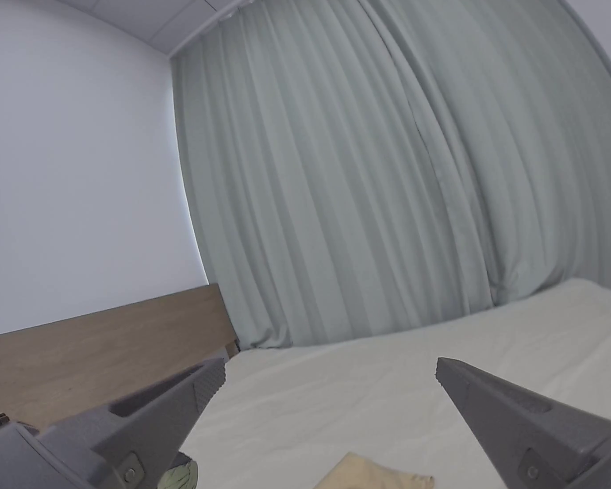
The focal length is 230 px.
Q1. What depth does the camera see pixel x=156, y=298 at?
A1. 107.2 centimetres.

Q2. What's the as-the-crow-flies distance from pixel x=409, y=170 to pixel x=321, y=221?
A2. 51.4 centimetres.

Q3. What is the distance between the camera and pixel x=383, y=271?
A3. 107.7 centimetres.

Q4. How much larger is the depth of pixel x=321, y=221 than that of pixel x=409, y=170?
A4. 20.4 centimetres.

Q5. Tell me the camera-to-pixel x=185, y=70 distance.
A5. 152.4 centimetres.

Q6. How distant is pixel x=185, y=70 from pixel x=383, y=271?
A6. 215.3 centimetres.

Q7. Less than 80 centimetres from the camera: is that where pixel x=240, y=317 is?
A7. No.

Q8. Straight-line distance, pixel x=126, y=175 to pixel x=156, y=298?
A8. 73.8 centimetres.

